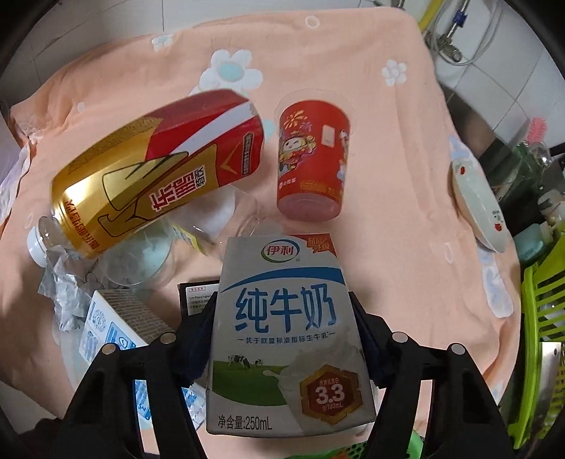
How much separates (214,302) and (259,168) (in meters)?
0.17

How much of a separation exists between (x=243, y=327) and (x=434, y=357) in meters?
0.08

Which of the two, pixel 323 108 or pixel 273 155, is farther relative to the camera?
pixel 273 155

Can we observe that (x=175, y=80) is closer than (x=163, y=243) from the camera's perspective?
No

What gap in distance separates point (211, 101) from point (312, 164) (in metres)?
0.09

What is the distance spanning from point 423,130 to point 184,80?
37.6 cm

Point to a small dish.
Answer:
[477,208]

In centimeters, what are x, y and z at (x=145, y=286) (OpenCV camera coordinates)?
(-12.0, 4.1, 16.1)

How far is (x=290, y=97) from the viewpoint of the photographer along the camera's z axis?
0.19 metres

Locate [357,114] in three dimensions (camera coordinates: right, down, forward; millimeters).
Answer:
(105, -176, 254)

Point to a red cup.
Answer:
(313, 159)

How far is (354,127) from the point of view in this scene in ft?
0.85

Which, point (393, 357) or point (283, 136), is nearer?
point (393, 357)

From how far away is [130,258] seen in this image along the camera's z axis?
0.17m

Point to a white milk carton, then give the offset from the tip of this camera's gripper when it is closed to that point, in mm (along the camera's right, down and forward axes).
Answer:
(286, 332), offset (1, 2, -43)

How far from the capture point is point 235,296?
0.10 metres

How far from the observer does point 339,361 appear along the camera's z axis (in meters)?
0.07

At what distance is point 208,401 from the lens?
0.06 meters

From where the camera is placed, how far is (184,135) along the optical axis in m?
0.10

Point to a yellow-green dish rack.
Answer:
(540,311)

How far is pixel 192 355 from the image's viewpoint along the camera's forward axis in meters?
0.07
